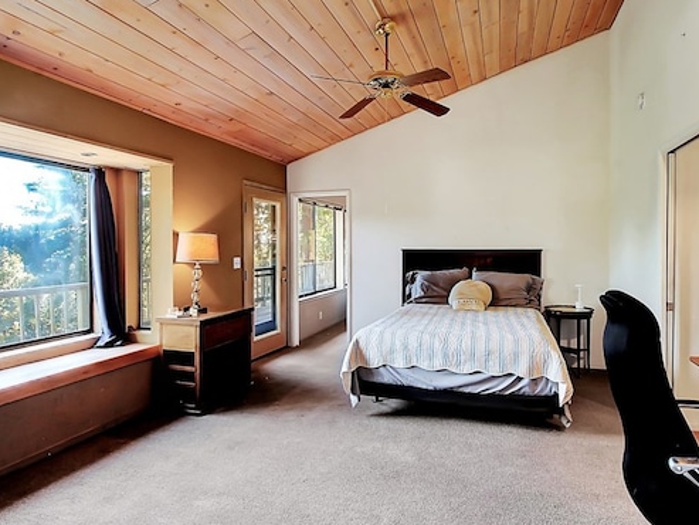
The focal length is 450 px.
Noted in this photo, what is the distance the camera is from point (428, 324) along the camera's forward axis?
3735mm

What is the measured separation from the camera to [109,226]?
3.91 m

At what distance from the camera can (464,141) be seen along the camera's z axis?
5.32m

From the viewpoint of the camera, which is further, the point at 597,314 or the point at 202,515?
the point at 597,314

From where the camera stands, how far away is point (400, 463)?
2.77 m

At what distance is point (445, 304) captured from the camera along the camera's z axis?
493 centimetres

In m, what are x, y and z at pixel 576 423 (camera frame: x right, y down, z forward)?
(1.71, 1.21, 3.33)

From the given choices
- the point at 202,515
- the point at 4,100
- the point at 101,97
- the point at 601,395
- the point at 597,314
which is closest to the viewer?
the point at 202,515

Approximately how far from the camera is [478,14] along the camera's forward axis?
3.61m

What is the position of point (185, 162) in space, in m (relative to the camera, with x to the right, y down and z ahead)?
(-1.50, -0.91, 4.23)

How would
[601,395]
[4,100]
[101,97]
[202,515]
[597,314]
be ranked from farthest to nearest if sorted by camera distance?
[597,314] → [601,395] → [101,97] → [4,100] → [202,515]

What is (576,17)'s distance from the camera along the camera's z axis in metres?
4.19

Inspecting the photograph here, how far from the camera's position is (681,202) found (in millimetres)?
3177

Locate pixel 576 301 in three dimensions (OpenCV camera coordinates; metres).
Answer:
(2.52, 0.43, 4.89)

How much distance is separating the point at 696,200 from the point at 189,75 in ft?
12.4

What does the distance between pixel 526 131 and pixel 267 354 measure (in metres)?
4.09

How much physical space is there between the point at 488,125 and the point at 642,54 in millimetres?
1802

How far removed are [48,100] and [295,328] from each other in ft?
12.9

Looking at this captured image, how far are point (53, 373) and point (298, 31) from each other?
9.19ft

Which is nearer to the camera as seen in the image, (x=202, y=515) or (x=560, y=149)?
(x=202, y=515)

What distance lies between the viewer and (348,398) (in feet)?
13.1

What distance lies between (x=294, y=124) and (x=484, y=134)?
2.20 meters
